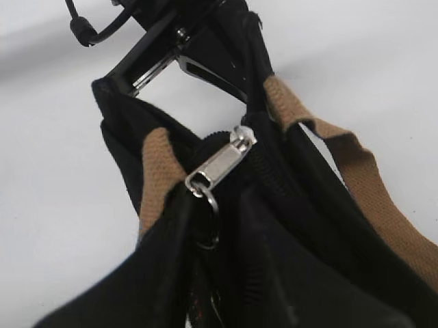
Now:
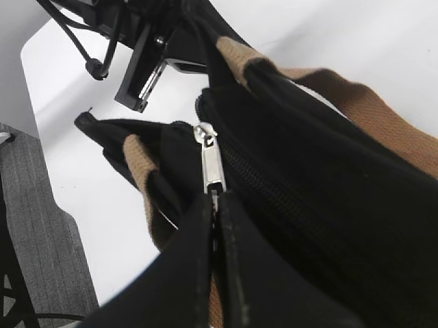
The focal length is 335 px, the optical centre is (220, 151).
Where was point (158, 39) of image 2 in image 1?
[179, 31]
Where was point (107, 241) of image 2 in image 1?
[21, 225]
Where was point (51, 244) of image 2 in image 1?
out of view
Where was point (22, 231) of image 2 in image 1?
out of view
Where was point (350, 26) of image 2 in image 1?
[346, 84]
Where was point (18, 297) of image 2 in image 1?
out of view
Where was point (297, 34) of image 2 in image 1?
[295, 72]
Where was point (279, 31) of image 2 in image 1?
[278, 62]
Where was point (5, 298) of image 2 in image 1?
out of view
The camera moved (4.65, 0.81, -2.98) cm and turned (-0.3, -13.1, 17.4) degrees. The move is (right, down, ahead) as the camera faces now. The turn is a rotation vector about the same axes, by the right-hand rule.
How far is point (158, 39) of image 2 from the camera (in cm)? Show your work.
In image 1: (179, 31)
Lens distortion: small
Without the rotation = (179, 31) rotated by (0.3, 13.1, -17.4) degrees = (221, 37)
Parallax in x = 221 - 158 = 63 px
Pixels from centre = 221 - 220 = 1 px
Depth = (focal length × move right - pixels from centre × move ahead) / parallax = (335 × 4.65 - 1 × (-2.98)) / 63 = (1557.75 - (-2.98)) / 63 = 1560.73 / 63 = 24.8 cm
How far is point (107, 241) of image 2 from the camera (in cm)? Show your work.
In image 1: (21, 225)
Lens distortion: small
Without the rotation = (21, 225) rotated by (0.3, 13.1, -17.4) degrees = (140, 257)
Parallax in x = 140 - 107 = 33 px
Pixels from centre = 140 - 220 = -80 px
Depth = (focal length × move right - pixels from centre × move ahead) / parallax = (335 × 4.65 - (-80) × (-2.98)) / 33 = (1557.75 - 238.4) / 33 = 1319.35 / 33 = 40.0 cm
